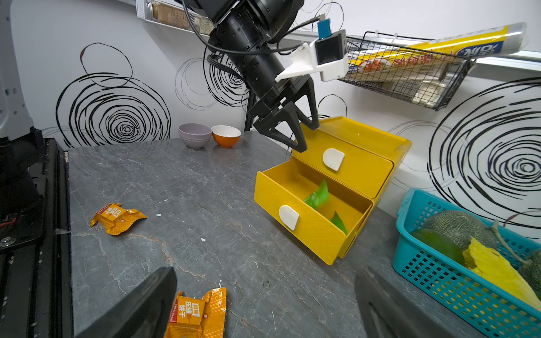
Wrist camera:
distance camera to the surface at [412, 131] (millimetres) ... 545
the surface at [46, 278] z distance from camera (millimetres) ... 272
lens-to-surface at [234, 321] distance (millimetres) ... 274
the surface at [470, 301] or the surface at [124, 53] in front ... surface at [470, 301]
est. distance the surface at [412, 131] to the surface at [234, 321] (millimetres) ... 623
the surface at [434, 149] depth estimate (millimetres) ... 515
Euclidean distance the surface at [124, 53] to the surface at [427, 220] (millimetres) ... 967
